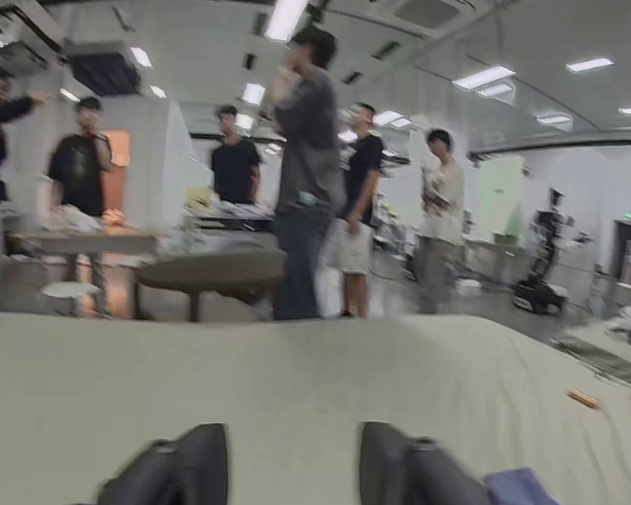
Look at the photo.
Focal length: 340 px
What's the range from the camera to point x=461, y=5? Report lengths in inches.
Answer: approx. 113 inches
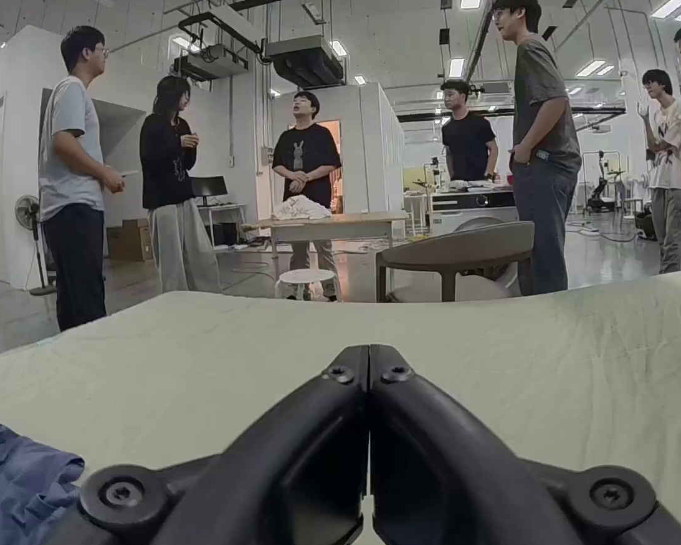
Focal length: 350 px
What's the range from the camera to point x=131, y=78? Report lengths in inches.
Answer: approx. 168 inches
